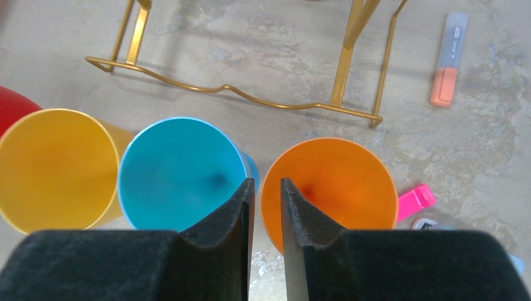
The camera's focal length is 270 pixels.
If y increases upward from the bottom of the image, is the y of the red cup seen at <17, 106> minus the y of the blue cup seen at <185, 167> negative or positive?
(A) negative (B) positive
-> B
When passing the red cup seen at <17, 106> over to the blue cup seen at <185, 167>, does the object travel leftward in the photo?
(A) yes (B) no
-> B
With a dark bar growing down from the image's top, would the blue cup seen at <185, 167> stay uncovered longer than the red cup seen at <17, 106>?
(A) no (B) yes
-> B
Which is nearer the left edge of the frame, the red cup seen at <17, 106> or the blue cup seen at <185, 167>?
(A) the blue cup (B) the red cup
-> B
